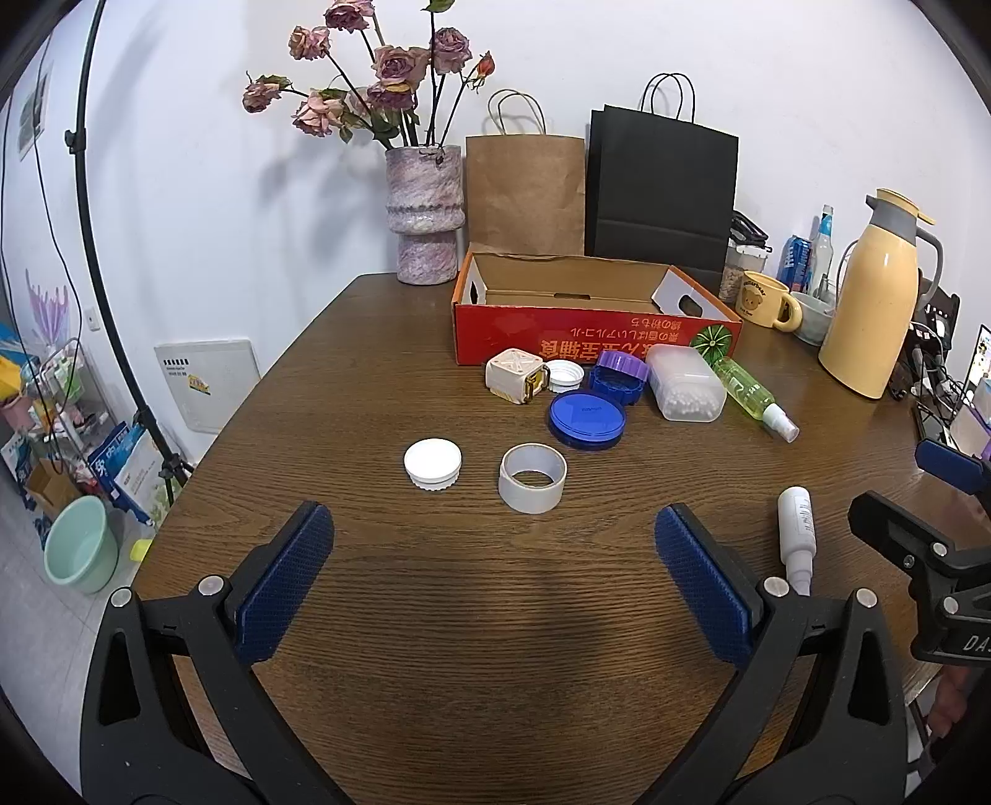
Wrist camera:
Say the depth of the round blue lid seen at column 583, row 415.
Somewhere near 31.0 centimetres.

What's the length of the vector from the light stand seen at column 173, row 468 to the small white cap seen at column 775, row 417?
It's about 100.8 centimetres.

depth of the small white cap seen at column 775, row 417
29.6 centimetres, roughly.

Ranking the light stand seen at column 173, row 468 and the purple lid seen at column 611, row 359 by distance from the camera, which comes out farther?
The farther one is the light stand.

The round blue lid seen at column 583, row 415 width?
About 6.5 centimetres, judging by the image.

